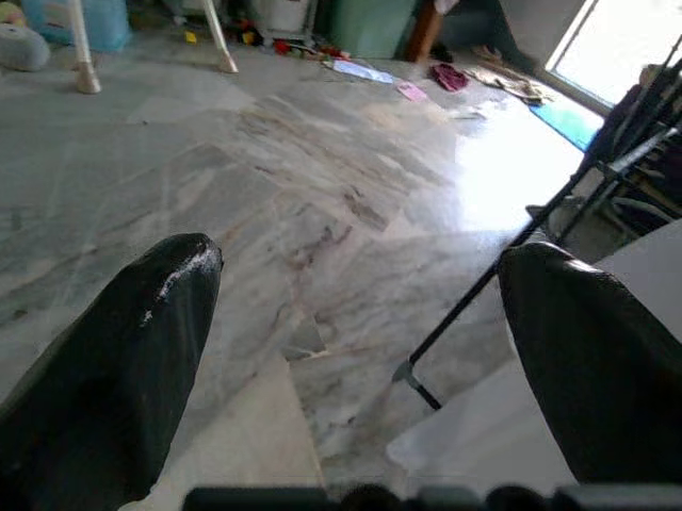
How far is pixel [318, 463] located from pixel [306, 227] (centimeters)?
The real-world distance between pixel [318, 463] and pixel [306, 227] is approximately 61.9 cm.
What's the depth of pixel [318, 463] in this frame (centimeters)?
The camera is separated from pixel [318, 463] by 81.3 cm.
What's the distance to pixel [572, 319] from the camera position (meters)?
The depth of pixel [572, 319] is 0.074 m.
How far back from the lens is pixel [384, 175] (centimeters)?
The range from the camera to pixel [384, 175] is 148.3 cm.
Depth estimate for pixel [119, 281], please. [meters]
The distance between the lens and pixel [119, 281] is 0.072 m.
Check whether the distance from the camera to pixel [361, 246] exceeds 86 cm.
yes
